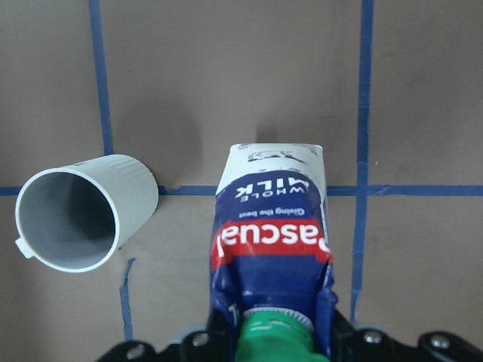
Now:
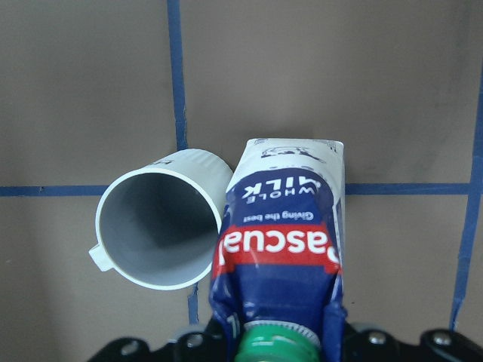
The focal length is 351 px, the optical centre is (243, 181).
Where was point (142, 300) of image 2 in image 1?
[80, 290]
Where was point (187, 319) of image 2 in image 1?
[119, 306]
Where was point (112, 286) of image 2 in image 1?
[54, 278]
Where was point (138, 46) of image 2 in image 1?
[69, 66]
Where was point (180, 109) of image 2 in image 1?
[106, 120]
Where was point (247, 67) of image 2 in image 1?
[161, 84]
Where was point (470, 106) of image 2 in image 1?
[352, 118]
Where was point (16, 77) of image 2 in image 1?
out of view
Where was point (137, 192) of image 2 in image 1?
[60, 192]
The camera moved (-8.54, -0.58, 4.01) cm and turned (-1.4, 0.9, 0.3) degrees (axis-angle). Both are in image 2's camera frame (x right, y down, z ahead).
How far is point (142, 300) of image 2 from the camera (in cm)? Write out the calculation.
Same point in image 1: (80, 290)
Lens distortion: small
Corrected for the turn = (80, 290) rotated by (1.4, -0.9, -0.3) degrees = (75, 282)
Disparity in x = 75 - 142 = -67 px
Pixels from centre = 75 - 243 = -168 px
Depth = (focal length * move right - pixels from centre * move ahead) / disparity = (351 * (-8.54) - (-168) * 4.01) / (-67) = (-2997.54 - (-673.68)) / (-67) = -2323.86 / (-67) = 34.7 cm
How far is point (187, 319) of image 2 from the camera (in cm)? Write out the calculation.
Same point in image 1: (119, 306)
Lens distortion: small
Corrected for the turn = (119, 306) rotated by (1.4, -0.9, -0.3) degrees = (114, 298)
Disparity in x = 114 - 187 = -73 px
Pixels from centre = 114 - 243 = -129 px
Depth = (focal length * move right - pixels from centre * move ahead) / disparity = (351 * (-8.54) - (-129) * 4.01) / (-73) = (-2997.54 - (-517.29)) / (-73) = -2480.25 / (-73) = 34.0 cm
